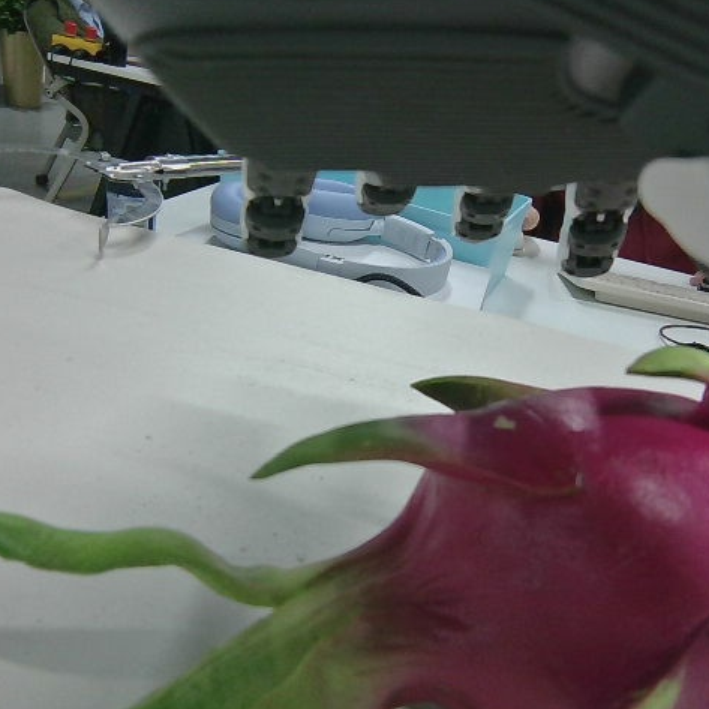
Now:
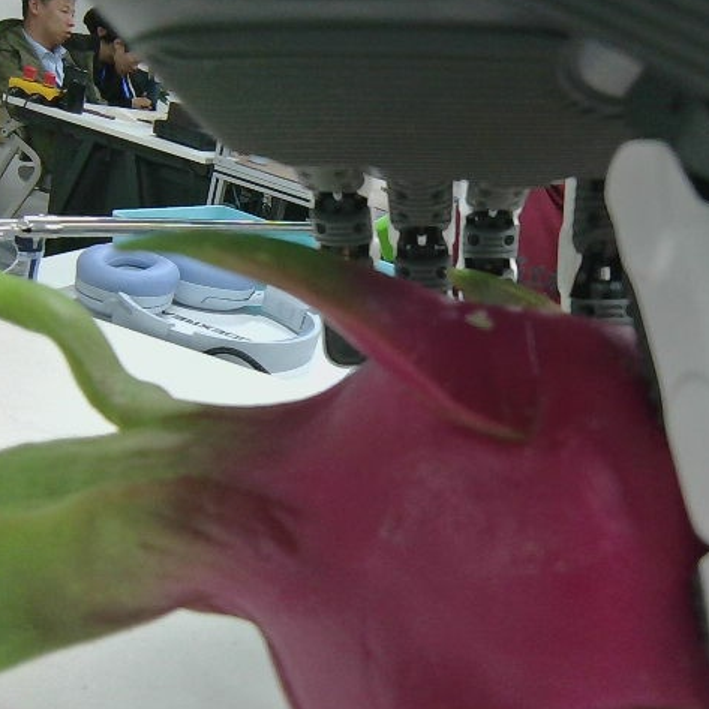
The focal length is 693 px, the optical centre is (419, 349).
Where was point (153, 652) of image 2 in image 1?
hidden
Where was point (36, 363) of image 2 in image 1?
[215, 297]
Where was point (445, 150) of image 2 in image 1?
on the gripper
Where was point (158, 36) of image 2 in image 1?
on the gripper
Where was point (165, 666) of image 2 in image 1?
hidden
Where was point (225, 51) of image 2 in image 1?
on the gripper
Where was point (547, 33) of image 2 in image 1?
on the gripper
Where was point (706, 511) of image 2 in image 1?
out of view
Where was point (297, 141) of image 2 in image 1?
on the gripper
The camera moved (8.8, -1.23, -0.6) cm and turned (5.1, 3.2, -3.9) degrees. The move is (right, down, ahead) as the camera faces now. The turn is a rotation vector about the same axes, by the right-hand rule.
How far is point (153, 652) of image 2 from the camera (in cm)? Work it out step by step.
In image 1: hidden, so can't triangulate
Depth by eye ≈ 25.3 cm
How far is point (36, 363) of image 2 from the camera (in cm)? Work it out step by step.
In image 1: (215, 297)
Lens distortion: small
With the camera's turn undone = (215, 297) rotated by (-5.1, -3.2, 3.9) degrees = (175, 343)
Shift in x = 175 - 36 = 139 px
Pixels from centre = 175 - 419 = -244 px
Depth = (focal length * move right - pixels from centre * move ahead) / shift = (693 * 8.8 - (-244) * (-0.6)) / 139 = (6098.4 - 146.4) / 139 = 5952 / 139 = 42.8 cm
